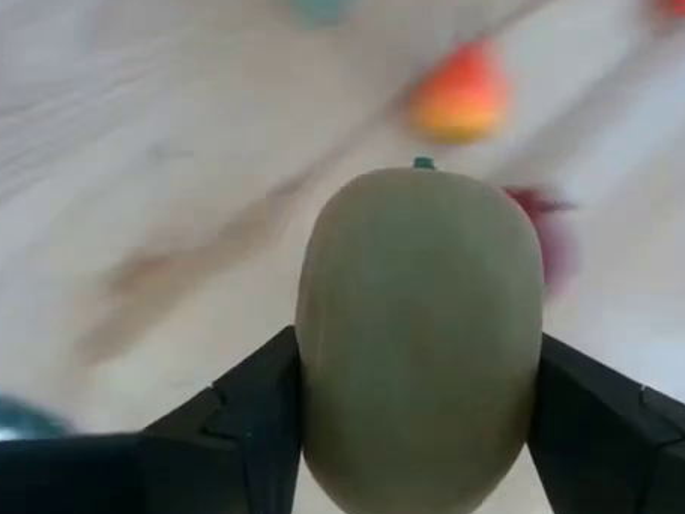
Depth of the spot at (x=550, y=293) from the viewer in inches? No need to be exact.
Answer:
It's about 8 in away.
From where this photo was taken, how far away is the kiwi seen at (x=421, y=343) in inches? No need to be exact.
Answer:
Roughly 3 in.
What's the depth of the spot at (x=2, y=130) in this frame in inches? No need to be exact.
Answer:
Estimated at 6 in.
Which is further off, the spot at (x=508, y=92) or the spot at (x=89, y=179)?
Answer:
The spot at (x=508, y=92) is the more distant one.
Is the spot at (x=107, y=57) at less than 2 in from the camera? Reply YES or NO.
Answer:
NO
I'd like the distance from the camera to the spot at (x=570, y=211). Use inches. No need to be exact.
Answer:
Around 8 in.
